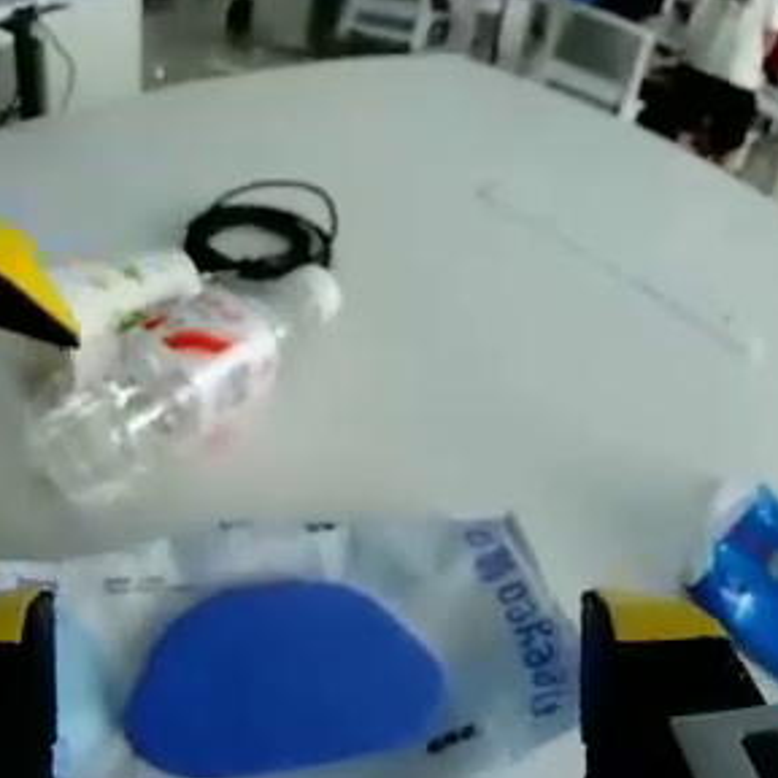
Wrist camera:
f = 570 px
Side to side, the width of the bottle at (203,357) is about 0.06 meters.
